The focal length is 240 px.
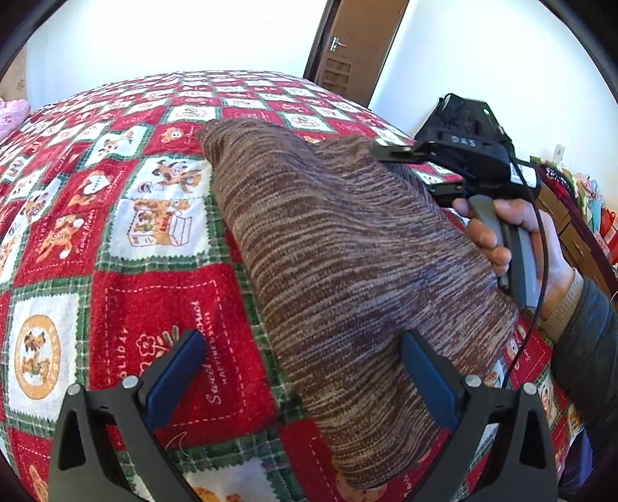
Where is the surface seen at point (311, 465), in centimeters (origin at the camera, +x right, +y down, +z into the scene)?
(0.4, 9.4, 8.0)

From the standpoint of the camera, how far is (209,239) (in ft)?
0.48

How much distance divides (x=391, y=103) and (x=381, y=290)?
270.1 centimetres

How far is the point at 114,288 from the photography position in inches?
4.13

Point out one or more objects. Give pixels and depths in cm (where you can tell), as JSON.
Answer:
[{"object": "brown striped knit garment", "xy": [347, 247], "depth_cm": 11.6}, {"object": "brown door", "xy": [347, 46]}]

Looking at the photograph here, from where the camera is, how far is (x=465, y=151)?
0.14m

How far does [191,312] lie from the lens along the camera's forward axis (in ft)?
0.38

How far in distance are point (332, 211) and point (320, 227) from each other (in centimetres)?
1.8

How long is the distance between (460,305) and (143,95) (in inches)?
28.05

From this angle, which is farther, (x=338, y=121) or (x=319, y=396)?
(x=338, y=121)

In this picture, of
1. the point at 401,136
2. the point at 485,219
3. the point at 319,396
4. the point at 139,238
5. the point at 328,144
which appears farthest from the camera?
the point at 401,136

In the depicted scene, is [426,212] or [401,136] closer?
[426,212]

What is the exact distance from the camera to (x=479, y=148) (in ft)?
0.45

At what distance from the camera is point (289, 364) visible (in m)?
0.10

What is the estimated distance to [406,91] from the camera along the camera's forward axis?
1.75m

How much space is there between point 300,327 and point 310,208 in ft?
0.20

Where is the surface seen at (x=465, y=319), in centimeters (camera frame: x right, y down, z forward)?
(11.2, 3.8, 13.0)

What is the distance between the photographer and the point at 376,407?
0.284 feet
